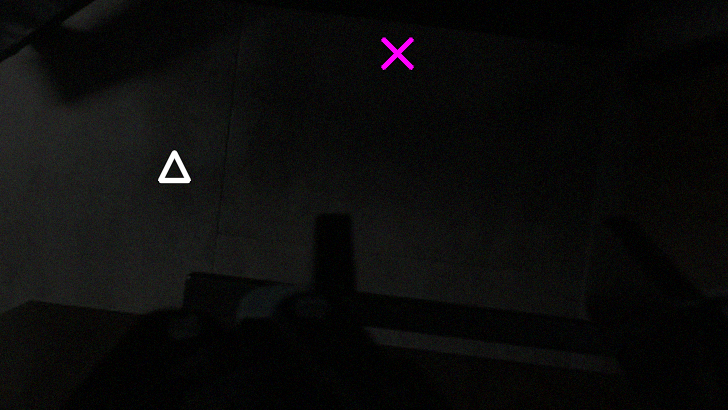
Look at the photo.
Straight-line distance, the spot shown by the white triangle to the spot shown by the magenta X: 31.0 centimetres.
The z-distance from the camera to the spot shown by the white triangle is 101.5 centimetres.
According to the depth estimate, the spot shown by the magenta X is 100.2 centimetres from the camera.
